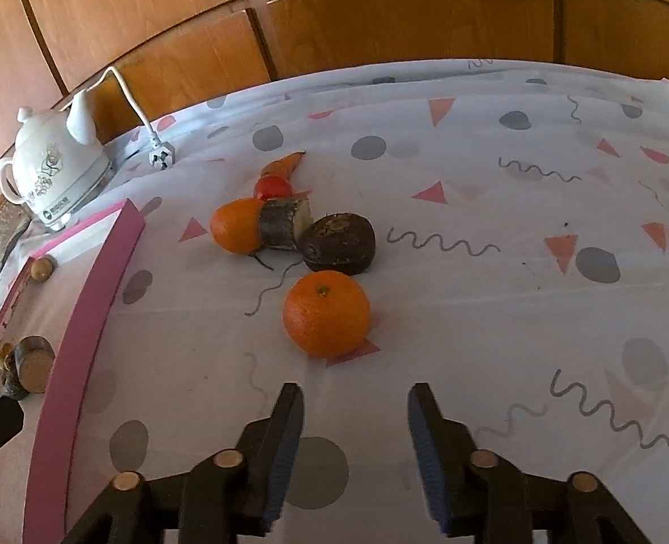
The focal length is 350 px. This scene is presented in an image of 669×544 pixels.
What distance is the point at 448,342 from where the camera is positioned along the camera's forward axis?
15.3 centimetres

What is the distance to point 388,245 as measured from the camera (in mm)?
205

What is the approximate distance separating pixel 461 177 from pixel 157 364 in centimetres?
23.8

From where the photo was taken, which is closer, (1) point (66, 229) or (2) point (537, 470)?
(2) point (537, 470)

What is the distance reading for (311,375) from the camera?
0.157 metres

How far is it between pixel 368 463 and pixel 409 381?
4.0 centimetres

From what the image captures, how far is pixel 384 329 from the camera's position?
16.6 centimetres

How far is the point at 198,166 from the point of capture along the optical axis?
0.317 m

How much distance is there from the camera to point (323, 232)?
7.64 inches

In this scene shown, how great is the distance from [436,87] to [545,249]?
257 mm

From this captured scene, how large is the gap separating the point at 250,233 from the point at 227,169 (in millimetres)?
130

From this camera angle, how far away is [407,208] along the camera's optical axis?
0.742 feet

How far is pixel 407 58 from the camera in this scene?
38.2cm

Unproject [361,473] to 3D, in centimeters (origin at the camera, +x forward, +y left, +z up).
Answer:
(11.9, -1.0, -7.8)

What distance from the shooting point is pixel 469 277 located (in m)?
0.176

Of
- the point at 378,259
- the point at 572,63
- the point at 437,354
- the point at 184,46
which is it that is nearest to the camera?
the point at 437,354

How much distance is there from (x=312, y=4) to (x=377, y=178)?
0.939 ft

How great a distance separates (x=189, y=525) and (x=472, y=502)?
6.1cm

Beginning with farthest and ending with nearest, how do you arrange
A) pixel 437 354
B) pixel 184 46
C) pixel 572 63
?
pixel 184 46, pixel 572 63, pixel 437 354

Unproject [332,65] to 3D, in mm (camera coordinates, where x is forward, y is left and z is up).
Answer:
(403, 6, 273)

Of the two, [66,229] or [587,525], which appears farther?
[66,229]

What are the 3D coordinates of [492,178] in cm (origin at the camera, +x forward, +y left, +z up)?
(22.9, -11.4, 7.0)

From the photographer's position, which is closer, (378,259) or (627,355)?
(627,355)
